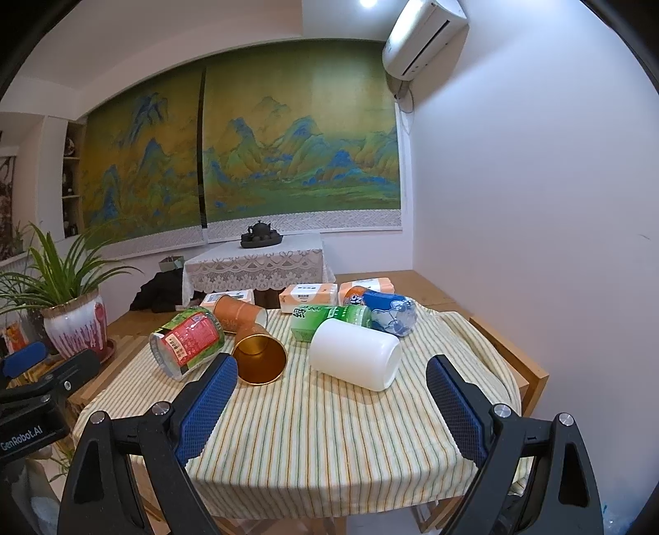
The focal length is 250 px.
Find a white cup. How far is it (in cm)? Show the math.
Location: (355, 354)
Endpoints: (346, 381), (364, 327)
Size in pixels = sqrt((364 - 346)^2 + (381 - 327)^2) = 57 px
Physical size ≈ 6.9 cm
Depth = focal length * physical size / size in pixels = 250 * 6.9 / 57 = 30.3 cm
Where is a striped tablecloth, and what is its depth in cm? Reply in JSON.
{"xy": [330, 432], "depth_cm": 23.4}
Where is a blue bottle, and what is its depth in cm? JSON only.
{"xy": [389, 311], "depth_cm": 38.1}
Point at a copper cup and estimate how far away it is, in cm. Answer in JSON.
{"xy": [258, 356], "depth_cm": 34.6}
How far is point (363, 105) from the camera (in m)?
1.538
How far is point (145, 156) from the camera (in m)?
1.473
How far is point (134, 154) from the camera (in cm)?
145.1
